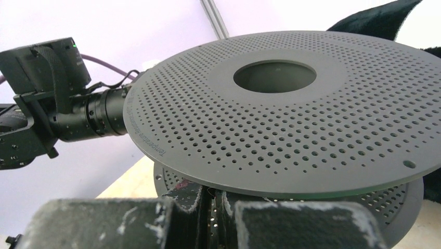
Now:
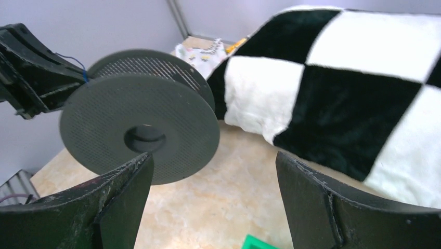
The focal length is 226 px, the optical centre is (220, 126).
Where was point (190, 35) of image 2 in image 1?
hidden
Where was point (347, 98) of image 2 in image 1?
out of view
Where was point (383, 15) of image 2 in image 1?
out of view
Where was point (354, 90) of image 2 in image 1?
out of view
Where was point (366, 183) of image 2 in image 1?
out of view
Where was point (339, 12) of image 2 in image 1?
out of view
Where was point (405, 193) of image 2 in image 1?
out of view
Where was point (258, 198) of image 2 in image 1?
out of view
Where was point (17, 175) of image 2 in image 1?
hidden
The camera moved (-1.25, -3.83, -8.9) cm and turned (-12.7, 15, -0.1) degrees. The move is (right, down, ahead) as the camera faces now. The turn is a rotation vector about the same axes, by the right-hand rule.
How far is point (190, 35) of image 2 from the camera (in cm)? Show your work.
Match in image 1: hidden, so can't triangulate
Estimated depth ~ 91.3 cm
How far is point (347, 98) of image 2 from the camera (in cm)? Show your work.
Match in image 1: out of view, so can't triangulate
Estimated depth ~ 30.3 cm
